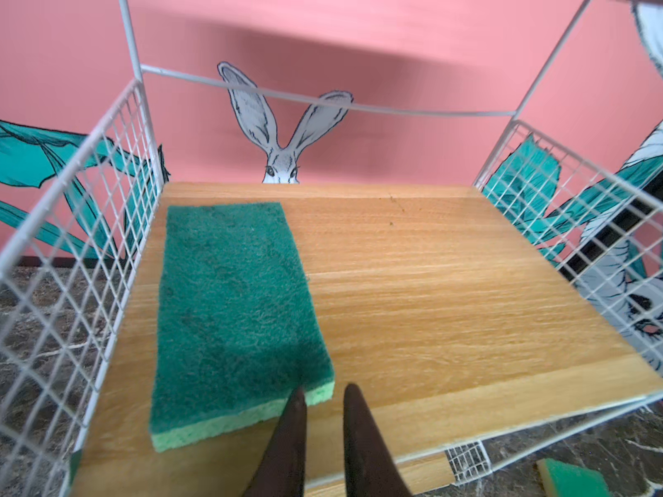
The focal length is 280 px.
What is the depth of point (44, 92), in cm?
31.6
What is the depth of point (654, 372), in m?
0.164
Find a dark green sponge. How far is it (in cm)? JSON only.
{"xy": [234, 310], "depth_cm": 12.6}
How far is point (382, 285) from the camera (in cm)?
17.8
